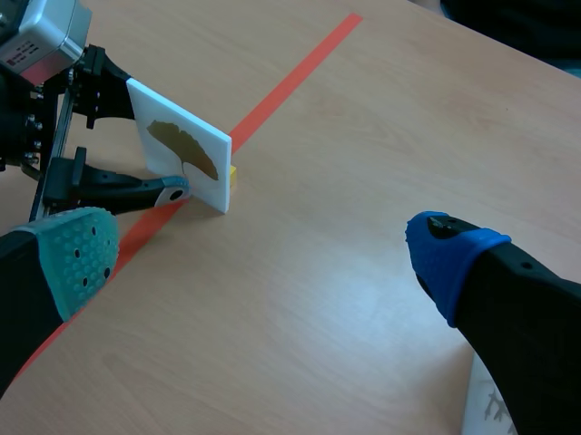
Operator: What's the z-distance of point x=222, y=157 from the camera? Measure in millimeters. A rough figure will do. Format: JSON
Robot: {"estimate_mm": 266}
Operator: Can you tell if point x=449, y=401 is closer to the camera than point x=111, y=243? Format: JSON
Robot: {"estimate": false}
Operator: Between point x=449, y=401 and point x=111, y=243, what's the distance? Measure in millimeters. A rough figure will do. Format: JSON
Robot: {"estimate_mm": 289}
Operator: Which is the more distant of point x=380, y=188 and point x=17, y=246? Format: JSON
Robot: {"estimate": "point x=380, y=188"}
Operator: Along the viewing direction, how far away is point x=320, y=169? Measure in millimeters. A rough figure will do. Format: JSON
Robot: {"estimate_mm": 372}
Operator: How far away does point x=205, y=136 sit from the point where this was shot? Measure in millimeters. A rough figure will do. Format: JSON
Robot: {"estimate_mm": 256}
Operator: How distant is point x=205, y=136 from point x=17, y=246? Measure in millimeters. A rough figure will do. Format: JSON
Robot: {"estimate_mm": 193}
